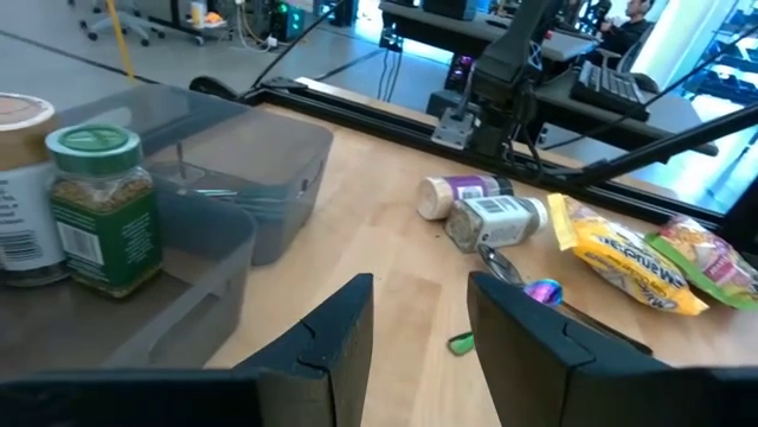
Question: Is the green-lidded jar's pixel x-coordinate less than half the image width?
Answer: yes

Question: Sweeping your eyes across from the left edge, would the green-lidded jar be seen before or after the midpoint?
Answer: before

